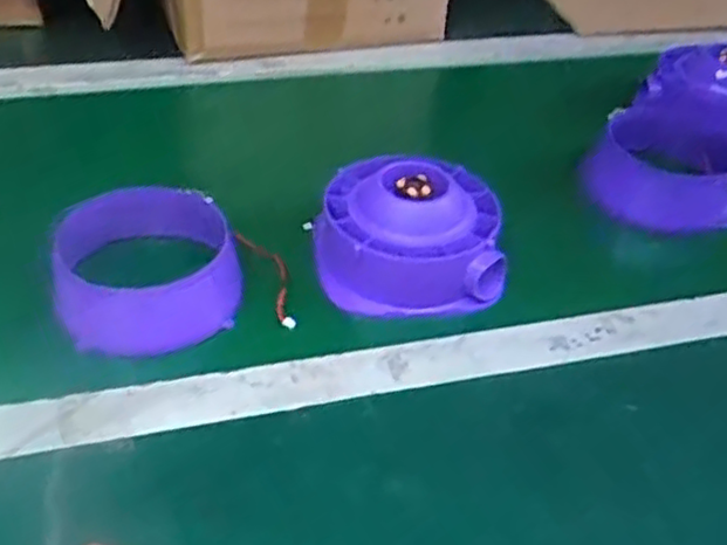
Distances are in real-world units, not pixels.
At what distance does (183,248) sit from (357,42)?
397mm

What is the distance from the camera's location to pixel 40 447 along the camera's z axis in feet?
1.50

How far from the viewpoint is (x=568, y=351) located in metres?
0.54

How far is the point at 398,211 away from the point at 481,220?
66 millimetres

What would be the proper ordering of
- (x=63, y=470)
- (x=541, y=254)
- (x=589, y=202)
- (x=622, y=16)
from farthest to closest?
(x=622, y=16), (x=541, y=254), (x=589, y=202), (x=63, y=470)

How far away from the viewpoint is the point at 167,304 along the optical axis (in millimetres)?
537

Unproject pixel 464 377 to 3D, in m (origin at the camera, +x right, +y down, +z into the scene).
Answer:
(0.064, 0.067, 0.515)

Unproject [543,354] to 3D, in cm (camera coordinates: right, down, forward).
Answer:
(11.9, 5.4, 53.2)

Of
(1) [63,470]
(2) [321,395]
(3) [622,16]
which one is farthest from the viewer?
(3) [622,16]

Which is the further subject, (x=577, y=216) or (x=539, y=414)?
(x=577, y=216)

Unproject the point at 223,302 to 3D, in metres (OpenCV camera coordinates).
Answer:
(-0.095, 0.020, 0.545)

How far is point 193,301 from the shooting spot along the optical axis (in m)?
0.54

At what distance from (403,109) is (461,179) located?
28.9 centimetres

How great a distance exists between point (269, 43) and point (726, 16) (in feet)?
1.87

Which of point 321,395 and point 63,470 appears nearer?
point 63,470

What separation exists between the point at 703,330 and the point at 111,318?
0.41 meters

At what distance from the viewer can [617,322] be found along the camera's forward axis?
0.56 m

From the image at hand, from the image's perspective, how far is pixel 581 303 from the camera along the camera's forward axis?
0.80 metres

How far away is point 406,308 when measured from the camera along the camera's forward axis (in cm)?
56.5

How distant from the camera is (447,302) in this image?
0.56 m

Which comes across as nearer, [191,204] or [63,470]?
[63,470]

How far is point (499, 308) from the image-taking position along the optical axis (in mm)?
880

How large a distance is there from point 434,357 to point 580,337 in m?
0.10
